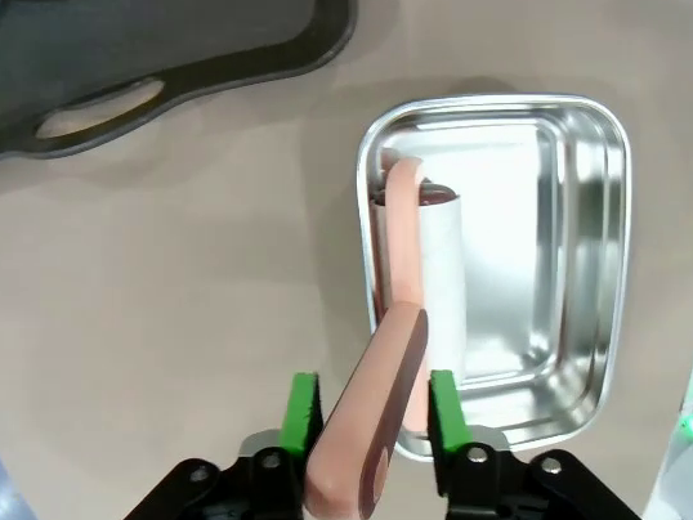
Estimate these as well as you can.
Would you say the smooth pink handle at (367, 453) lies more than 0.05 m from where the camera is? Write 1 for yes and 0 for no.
1

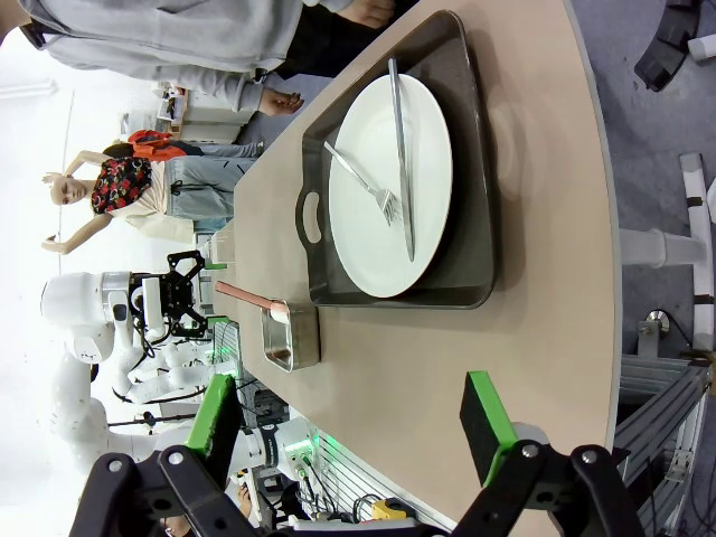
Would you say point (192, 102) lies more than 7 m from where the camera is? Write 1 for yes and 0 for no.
0

